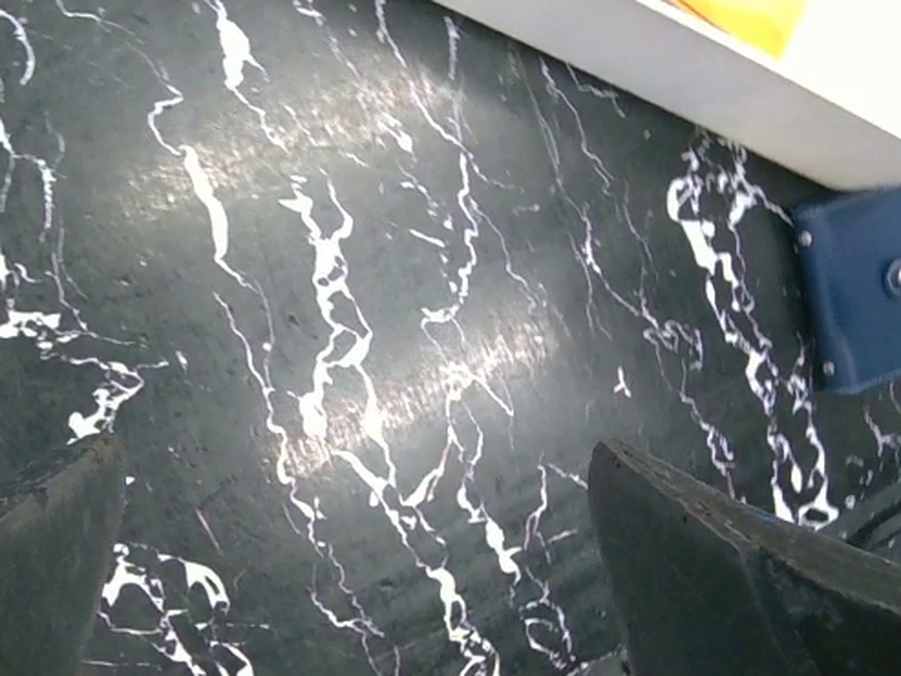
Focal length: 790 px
If the gripper needs to reach the wallet, does it go left or right from the camera's viewpoint? Format: JSON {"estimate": "right"}
Judged from the camera's view, is the sentence 'the wallet is not on the gripper's right' false or true? Format: JSON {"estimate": "false"}
If this photo were printed on thin paper and viewed from the printed side, on which side would the white tray at (898,99) be: left or right? Format: JSON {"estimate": "right"}
If the goal is to get the white tray at (898,99) nearer the photo's vertical midline, should I tap its right or left side? Format: JSON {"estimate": "right"}
